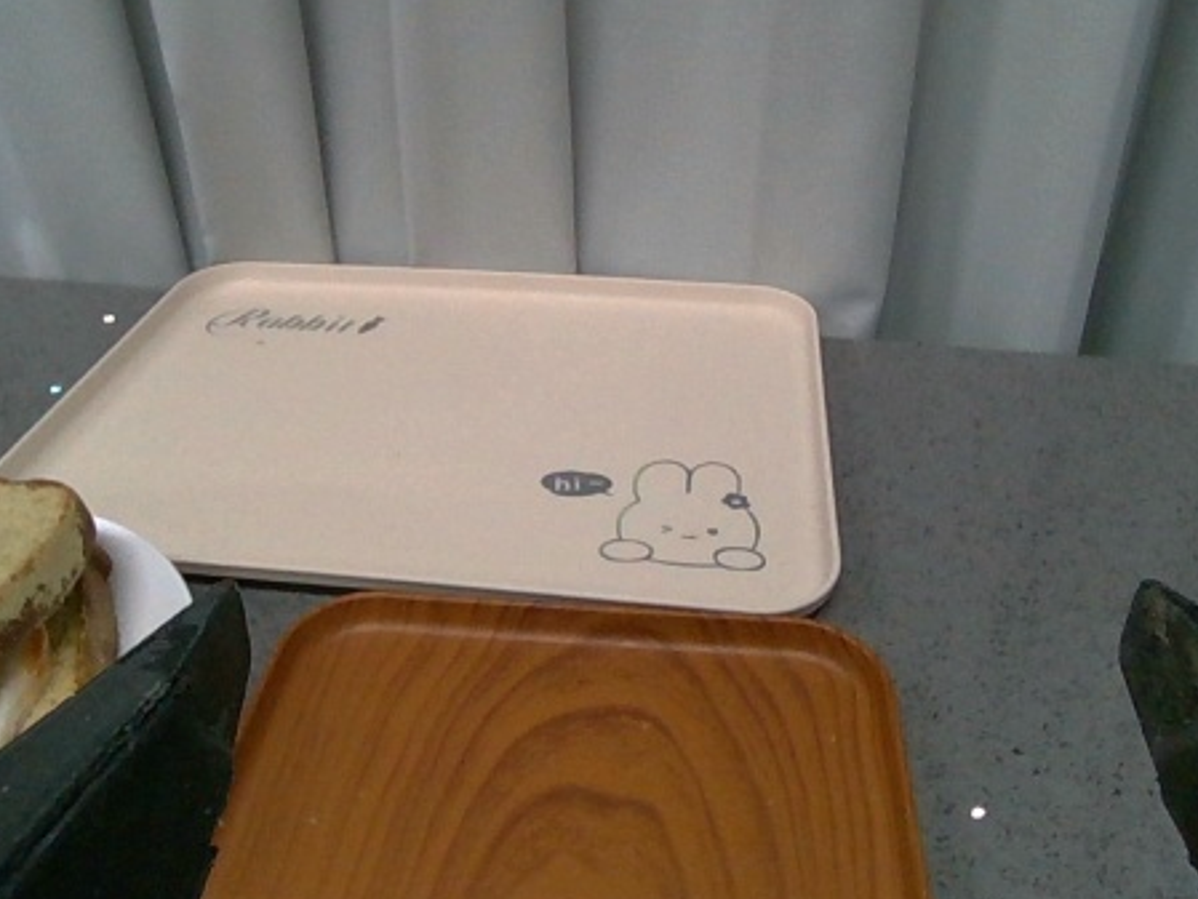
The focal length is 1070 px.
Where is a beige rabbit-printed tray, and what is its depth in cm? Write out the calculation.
Pixel: (604, 438)
Edges: (56, 404), (828, 454)
Size in pixels = √((828 − 56)² + (454 − 404)²) = 774 px
True size ≈ 37.7 cm
Distance from the camera = focal length × true size ÷ size in pixels = 1070 × 37.7 ÷ 774 = 52.1 cm
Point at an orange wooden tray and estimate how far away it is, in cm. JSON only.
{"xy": [497, 796], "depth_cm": 34.2}
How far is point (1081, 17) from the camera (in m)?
0.50
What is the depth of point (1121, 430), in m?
0.51
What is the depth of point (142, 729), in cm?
7.8
